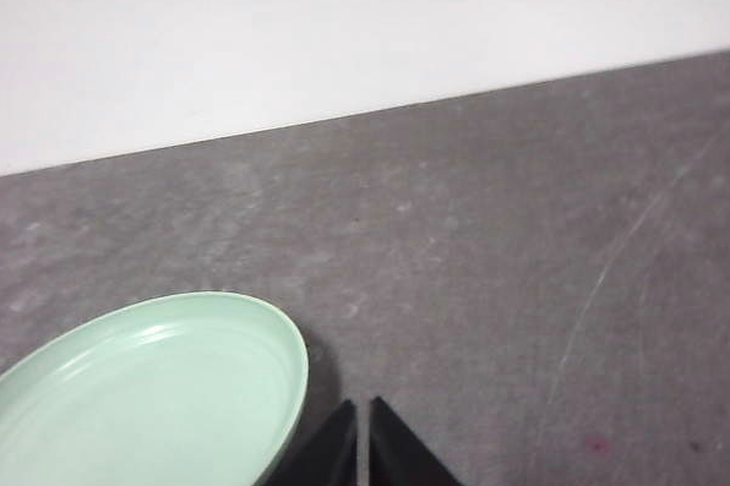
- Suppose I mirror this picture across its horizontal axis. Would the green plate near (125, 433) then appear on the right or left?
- Left
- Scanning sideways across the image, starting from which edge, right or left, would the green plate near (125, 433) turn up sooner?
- Left
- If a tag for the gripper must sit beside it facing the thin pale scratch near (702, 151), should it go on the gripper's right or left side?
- Right
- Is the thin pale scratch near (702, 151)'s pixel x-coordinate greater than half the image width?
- Yes
